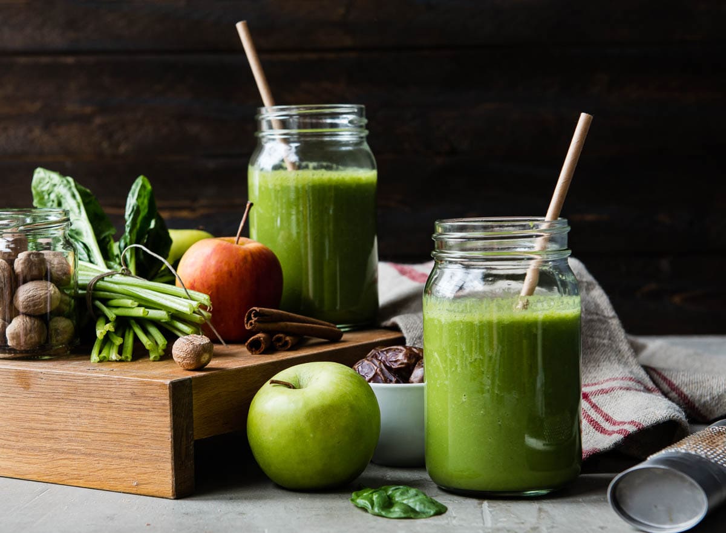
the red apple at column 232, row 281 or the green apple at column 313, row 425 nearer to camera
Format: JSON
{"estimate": "green apple"}
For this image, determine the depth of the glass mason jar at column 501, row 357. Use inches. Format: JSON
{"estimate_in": 27.5}
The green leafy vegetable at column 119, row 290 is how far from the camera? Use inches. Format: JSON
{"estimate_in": 32.2}
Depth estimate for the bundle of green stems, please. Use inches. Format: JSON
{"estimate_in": 31.3}
